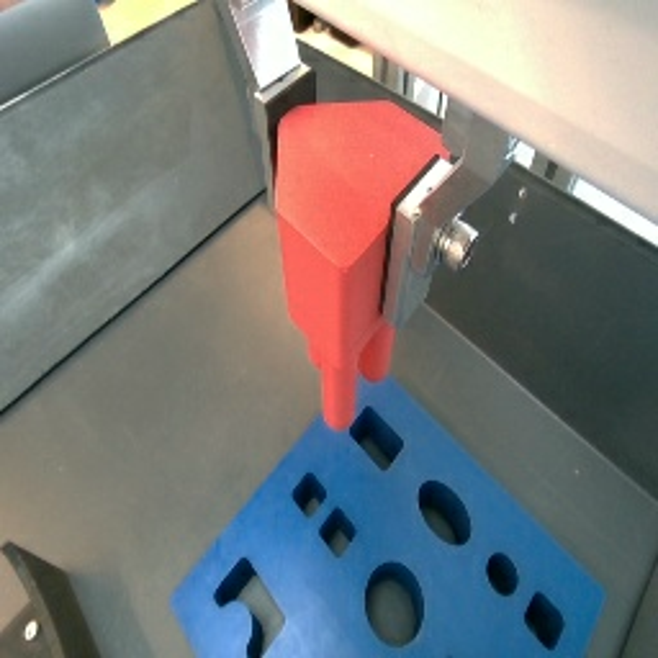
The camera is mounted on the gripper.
the point at (145, 278) z distance from camera - 51 centimetres
depth to the point at (373, 240) - 11 centimetres
the point at (86, 201) distance from lens - 46 centimetres
the point at (34, 386) depth value - 45 centimetres
